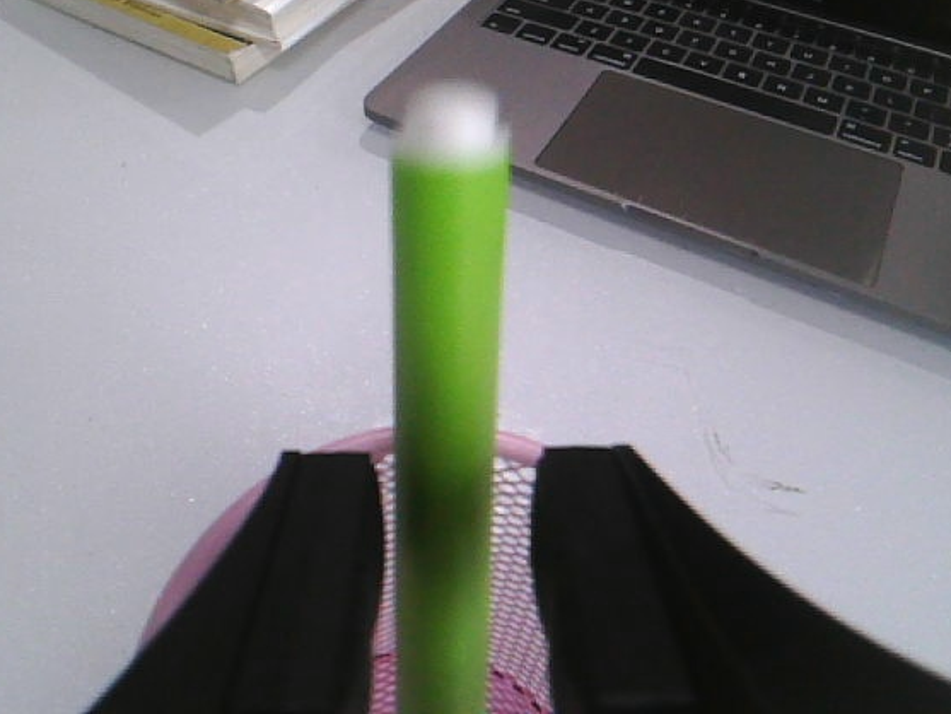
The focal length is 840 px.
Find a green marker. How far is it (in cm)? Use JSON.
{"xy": [449, 176], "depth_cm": 8.8}
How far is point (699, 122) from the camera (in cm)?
37.6
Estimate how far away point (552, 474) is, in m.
0.107
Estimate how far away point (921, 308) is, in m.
0.305
